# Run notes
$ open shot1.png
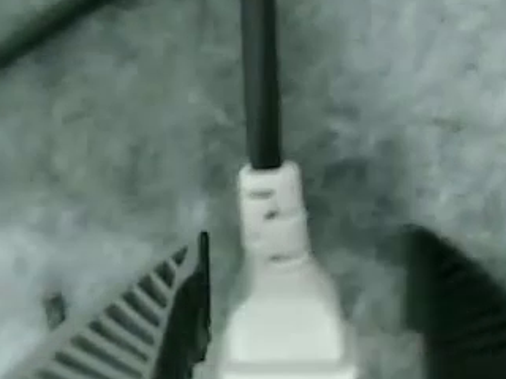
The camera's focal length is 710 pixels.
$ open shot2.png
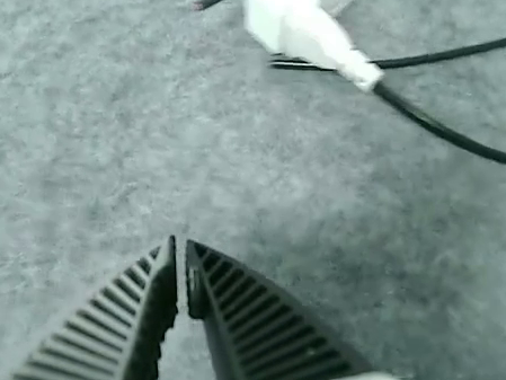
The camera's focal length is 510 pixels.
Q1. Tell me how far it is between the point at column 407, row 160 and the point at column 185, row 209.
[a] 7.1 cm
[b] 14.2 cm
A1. [a]

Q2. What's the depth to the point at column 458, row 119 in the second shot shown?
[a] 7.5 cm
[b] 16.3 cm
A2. [b]

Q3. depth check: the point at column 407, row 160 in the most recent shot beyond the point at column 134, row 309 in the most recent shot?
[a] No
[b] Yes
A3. [b]

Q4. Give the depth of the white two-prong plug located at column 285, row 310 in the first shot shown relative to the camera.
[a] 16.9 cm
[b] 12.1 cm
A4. [b]

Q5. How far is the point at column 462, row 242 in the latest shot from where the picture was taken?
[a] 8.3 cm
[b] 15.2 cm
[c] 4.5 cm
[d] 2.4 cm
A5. [b]

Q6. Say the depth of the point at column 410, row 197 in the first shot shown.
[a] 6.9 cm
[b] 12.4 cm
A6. [b]

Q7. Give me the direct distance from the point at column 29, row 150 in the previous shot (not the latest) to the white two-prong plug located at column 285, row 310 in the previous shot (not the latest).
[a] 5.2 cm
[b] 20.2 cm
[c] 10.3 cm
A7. [a]

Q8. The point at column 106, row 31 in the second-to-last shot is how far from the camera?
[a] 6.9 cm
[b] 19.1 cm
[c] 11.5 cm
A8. [c]

